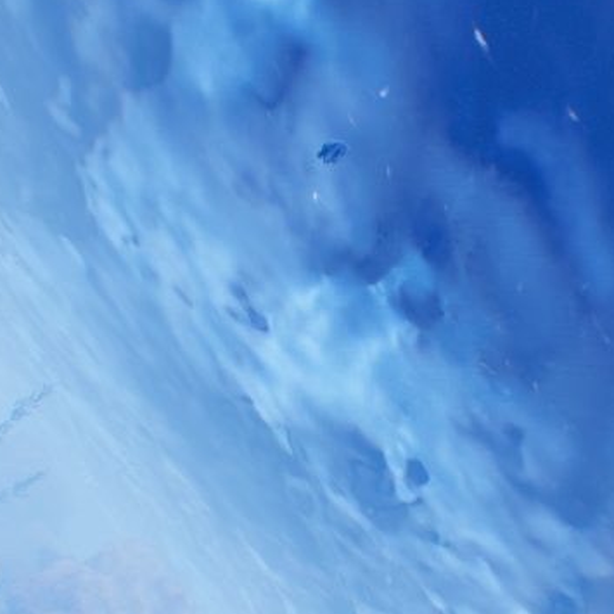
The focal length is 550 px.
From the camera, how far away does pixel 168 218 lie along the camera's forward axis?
1516 cm

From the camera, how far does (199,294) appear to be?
1641 centimetres

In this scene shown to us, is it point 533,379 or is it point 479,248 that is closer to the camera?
point 479,248

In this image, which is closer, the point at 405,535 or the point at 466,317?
the point at 466,317

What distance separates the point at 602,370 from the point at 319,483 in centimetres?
1165

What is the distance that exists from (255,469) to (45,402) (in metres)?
32.4

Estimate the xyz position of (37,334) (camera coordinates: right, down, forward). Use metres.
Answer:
(-16.51, 1.80, 34.30)

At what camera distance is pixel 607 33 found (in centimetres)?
619

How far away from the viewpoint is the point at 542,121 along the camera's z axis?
7.16 metres

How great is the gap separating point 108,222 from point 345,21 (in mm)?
11910

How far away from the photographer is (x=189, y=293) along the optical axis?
55.2ft

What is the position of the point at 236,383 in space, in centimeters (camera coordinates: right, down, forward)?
(-232, 256, 1820)

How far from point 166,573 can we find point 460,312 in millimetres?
27561

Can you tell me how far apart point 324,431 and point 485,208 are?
30.6 ft

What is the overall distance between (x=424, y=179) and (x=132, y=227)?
35.4 feet

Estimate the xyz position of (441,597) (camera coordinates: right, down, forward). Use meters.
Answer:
(4.22, 9.10, 16.69)

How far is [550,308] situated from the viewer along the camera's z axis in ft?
28.0

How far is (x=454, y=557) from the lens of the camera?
14.8m

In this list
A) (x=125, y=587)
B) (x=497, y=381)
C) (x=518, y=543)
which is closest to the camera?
(x=497, y=381)

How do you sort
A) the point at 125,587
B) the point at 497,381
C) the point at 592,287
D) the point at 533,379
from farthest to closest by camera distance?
the point at 125,587, the point at 497,381, the point at 533,379, the point at 592,287

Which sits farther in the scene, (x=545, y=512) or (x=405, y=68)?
(x=545, y=512)

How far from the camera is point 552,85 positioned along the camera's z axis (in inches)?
270

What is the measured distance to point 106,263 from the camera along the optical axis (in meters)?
20.0
